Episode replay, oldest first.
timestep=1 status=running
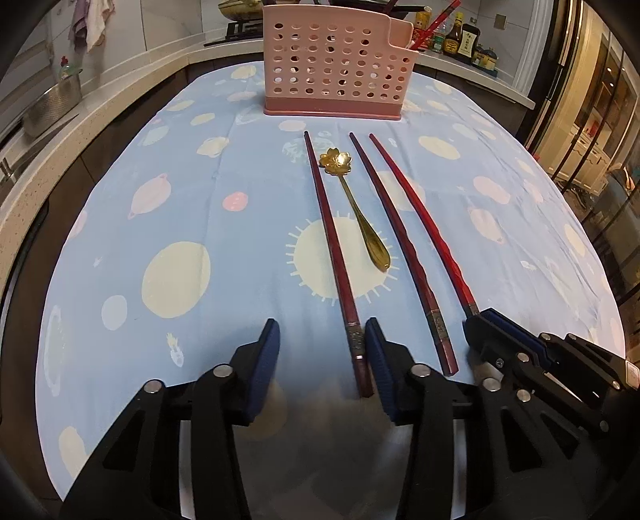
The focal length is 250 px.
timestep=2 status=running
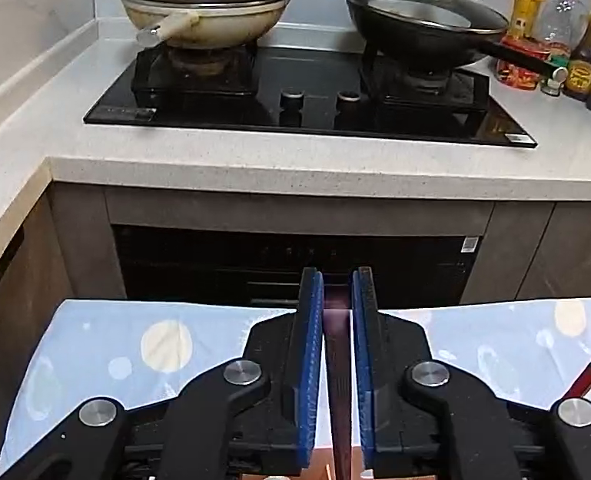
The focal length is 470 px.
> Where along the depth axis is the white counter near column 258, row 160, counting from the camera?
24.9 inches.
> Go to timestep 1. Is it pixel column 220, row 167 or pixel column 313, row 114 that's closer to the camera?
Pixel column 220, row 167.
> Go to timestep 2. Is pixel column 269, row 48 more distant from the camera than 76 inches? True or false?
False.
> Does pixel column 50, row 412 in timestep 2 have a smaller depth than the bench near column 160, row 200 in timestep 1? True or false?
False.
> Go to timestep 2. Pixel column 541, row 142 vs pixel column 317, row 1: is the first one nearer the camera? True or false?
True.
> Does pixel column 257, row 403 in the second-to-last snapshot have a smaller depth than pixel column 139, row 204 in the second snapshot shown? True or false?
True.
